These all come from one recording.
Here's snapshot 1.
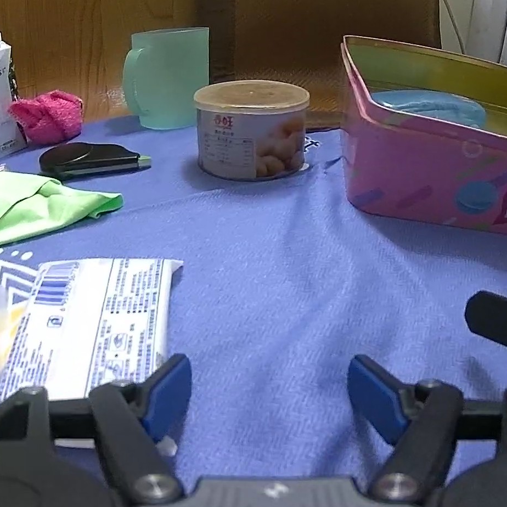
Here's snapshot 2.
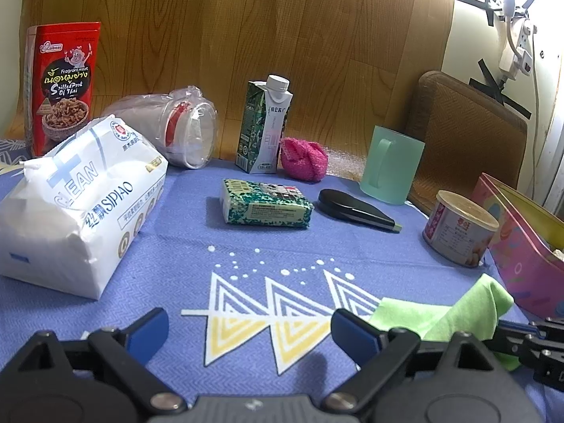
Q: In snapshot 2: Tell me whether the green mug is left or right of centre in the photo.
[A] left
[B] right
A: B
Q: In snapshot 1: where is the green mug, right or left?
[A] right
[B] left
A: B
